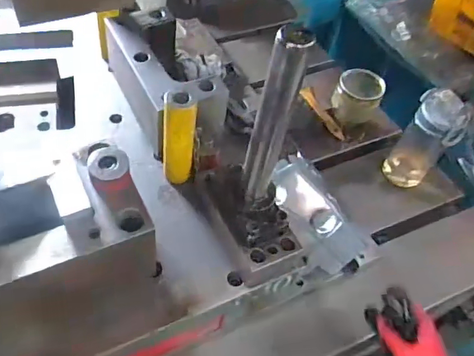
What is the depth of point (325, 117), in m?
0.831
